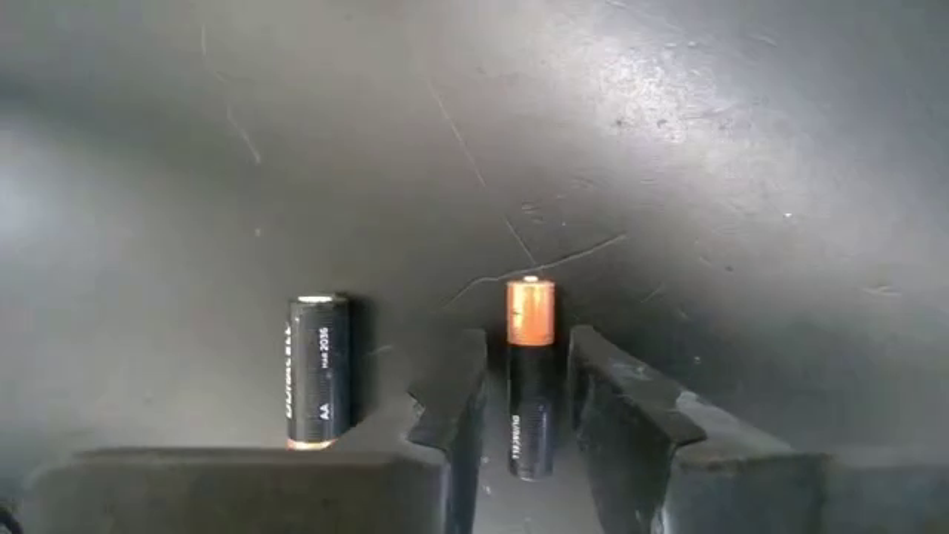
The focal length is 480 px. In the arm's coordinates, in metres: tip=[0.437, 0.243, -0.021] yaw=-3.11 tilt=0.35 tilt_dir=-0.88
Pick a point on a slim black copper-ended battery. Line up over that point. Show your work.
Slim black copper-ended battery: at (530, 370)
Spot straight below the gripper: (526, 351)
Error right in the picture ≈ 0.004 m
Error up in the picture ≈ 0.006 m, after correcting for the viewing angle (in raw pixels, the point is below the landing spot)
Picture right, in the arm's axes = (cos(yaw), sin(yaw)) = (cos(-3.11), sin(-3.11)) = (-1.000, -0.032)
Picture up, in the arm's axes = (-sin(yaw), cos(yaw)) = (0.032, -1.000)
Move = error right × picture right + error up × picture up = 0.004 × (-1.000, -0.032) + 0.006 × (0.032, -1.000) = (-0.004, -0.006) m
Goal = tip + move = (0.437, 0.243) + (-0.004, -0.006) = (0.433, 0.237) m
Length of the move = √((-0.004)² + (-0.006)²) = 0.007 m
Lined up to begin with (within 0.02 m)? 0.007 < 0.02, so yes
